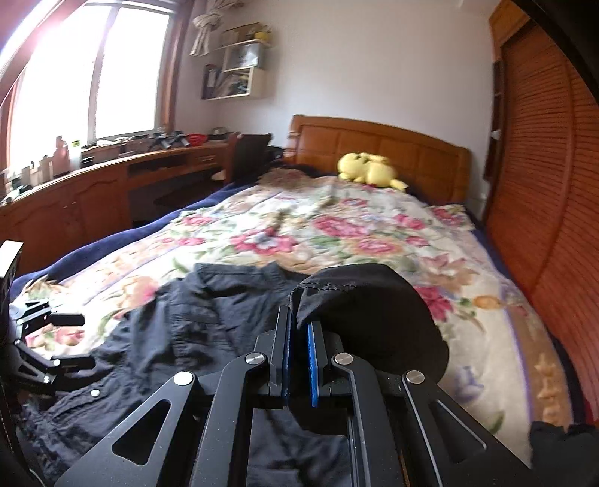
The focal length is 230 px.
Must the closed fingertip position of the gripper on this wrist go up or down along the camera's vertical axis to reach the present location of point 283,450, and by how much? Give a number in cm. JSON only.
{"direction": "down", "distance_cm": 20.5}

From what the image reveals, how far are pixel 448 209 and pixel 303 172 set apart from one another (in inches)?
41.27

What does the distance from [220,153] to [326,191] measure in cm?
95.0

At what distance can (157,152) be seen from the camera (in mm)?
1163

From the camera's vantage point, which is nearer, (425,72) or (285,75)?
(425,72)

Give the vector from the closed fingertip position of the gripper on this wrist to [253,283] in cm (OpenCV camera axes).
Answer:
(-11.3, 3.1, 40.1)

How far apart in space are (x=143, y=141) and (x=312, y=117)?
129.6 centimetres

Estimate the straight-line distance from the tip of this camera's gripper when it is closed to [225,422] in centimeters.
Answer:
8.4

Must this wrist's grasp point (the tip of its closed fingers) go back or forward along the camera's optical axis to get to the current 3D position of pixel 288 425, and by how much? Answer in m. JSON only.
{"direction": "forward", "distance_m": 0.120}

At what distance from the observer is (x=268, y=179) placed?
1.459 metres

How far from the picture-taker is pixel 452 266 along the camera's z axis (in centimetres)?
68.2

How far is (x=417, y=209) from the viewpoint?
4.081 ft

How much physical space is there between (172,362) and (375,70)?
6.508 ft

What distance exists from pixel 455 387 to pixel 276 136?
2006 mm

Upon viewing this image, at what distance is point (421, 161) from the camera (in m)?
1.498

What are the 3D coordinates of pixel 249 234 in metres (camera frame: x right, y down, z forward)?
(-0.183, -0.068, 0.802)

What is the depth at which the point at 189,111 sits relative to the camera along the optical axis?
1.588 meters

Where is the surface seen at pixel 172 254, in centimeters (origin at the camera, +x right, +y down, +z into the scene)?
(-38.8, 0.2, 62.3)

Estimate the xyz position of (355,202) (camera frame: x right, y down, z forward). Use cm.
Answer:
(30.0, -29.6, 128.8)

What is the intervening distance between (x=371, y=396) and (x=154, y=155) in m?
1.520

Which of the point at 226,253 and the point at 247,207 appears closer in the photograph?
the point at 226,253

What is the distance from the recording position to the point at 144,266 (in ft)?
1.811

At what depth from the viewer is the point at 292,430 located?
0.241m

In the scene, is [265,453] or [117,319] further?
[117,319]

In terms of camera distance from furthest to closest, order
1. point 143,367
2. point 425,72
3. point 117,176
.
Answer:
point 425,72
point 117,176
point 143,367

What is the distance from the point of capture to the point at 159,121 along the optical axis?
1415 millimetres

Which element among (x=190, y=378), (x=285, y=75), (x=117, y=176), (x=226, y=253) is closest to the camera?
(x=190, y=378)
